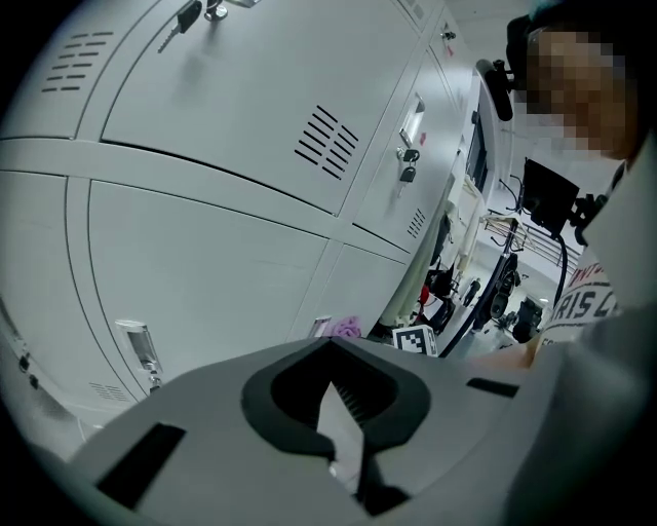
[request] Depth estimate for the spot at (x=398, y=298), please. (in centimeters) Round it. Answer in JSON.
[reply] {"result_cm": 83}
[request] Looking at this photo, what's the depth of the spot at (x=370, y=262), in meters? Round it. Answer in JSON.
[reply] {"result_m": 0.29}
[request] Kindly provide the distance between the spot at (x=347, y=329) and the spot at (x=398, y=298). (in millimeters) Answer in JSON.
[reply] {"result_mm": 611}
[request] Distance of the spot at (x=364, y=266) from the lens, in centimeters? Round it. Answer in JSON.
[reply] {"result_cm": 29}
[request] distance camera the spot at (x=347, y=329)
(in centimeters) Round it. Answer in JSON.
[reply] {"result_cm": 34}
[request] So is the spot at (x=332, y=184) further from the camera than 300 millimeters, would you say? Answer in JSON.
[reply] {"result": false}
